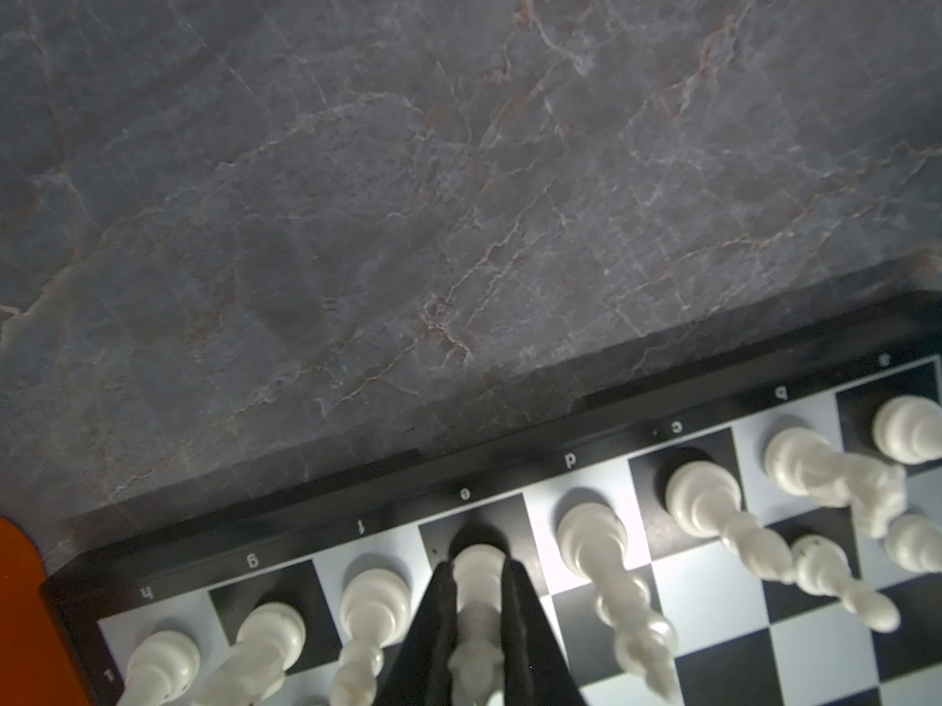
Q1. How far apart are the fingertips and the board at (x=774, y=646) in cm? Leave out the unit.
A1. 11

